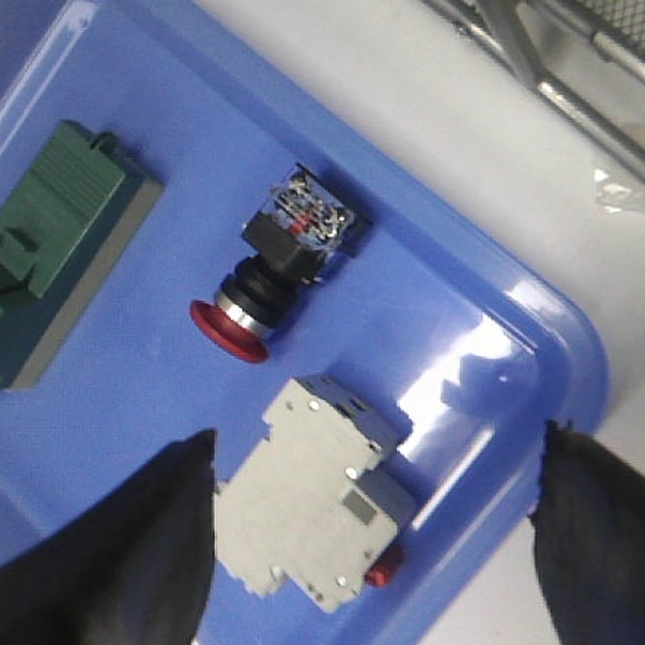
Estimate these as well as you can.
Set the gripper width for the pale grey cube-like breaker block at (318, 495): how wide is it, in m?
It's about 0.062 meters across.
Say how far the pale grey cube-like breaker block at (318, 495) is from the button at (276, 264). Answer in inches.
roughly 3.5 inches
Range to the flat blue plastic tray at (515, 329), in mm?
It's 279 millimeters away.
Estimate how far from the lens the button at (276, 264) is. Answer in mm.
Approximately 281 millimeters.
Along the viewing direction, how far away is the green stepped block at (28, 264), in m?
0.313 meters.
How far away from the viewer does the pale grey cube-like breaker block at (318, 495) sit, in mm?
Roughly 268 millimeters.
